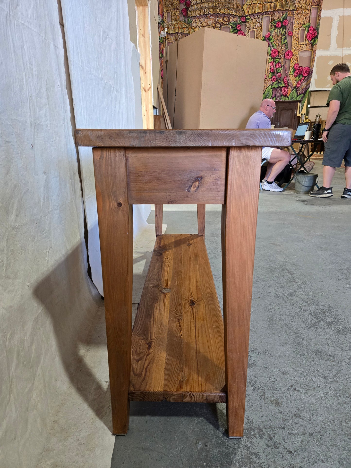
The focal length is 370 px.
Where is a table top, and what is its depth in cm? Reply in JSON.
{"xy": [183, 138], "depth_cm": 73.4}
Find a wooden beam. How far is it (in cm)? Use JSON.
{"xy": [145, 64], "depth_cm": 360.3}
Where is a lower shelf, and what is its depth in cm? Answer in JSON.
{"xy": [178, 327], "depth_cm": 117.8}
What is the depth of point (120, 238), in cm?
82.3
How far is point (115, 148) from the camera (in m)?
0.77
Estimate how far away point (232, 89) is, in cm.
523.5
